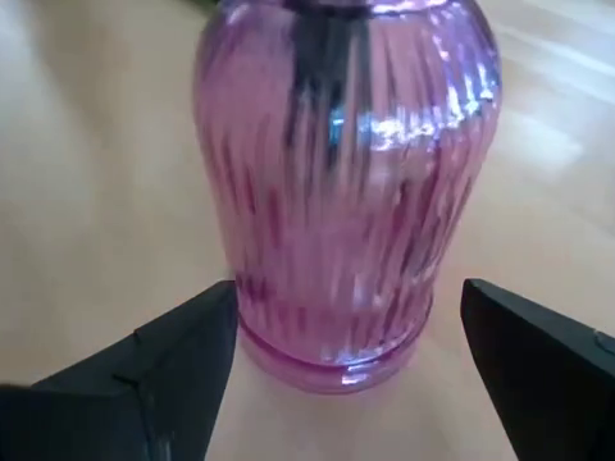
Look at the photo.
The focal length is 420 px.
[request] Estimate how far from the lens pixel x=250, y=338 is. [m]
[reply] 0.128
[request] Depth of pixel x=23, y=183 from the viewer? [m]
[reply] 0.201
[request] What's the depth to pixel x=183, y=181? [m]
[reply] 0.198
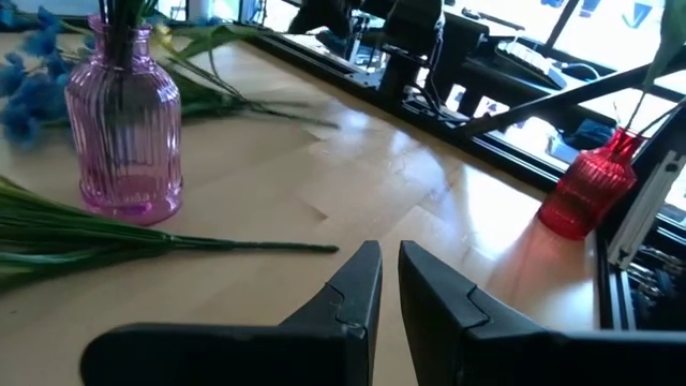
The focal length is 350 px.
[request] Estimate how far from the lens the red vase @ x=588, y=191 is. [m]
[reply] 0.376
[request] Depth of pixel x=127, y=194 from the viewer? [m]
[reply] 0.221
[request] What's the depth to pixel x=548, y=262? [m]
[reply] 0.347
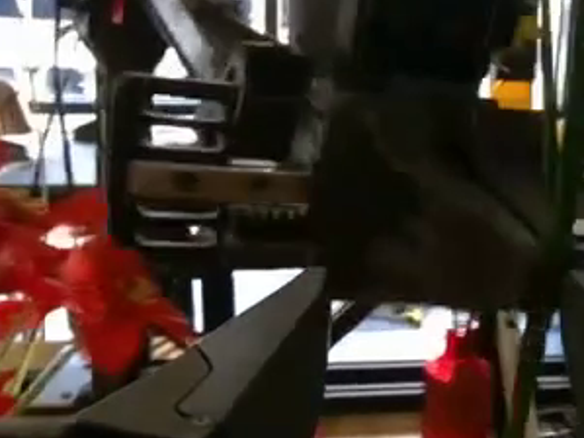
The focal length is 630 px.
[request] Estimate how far from the lens pixel x=383, y=157 is. [m]
[reply] 0.160
[request] Depth of pixel x=202, y=122 from the viewer? [m]
[reply] 0.185
[request] What's the depth to pixel x=489, y=374? [m]
[reply] 0.527
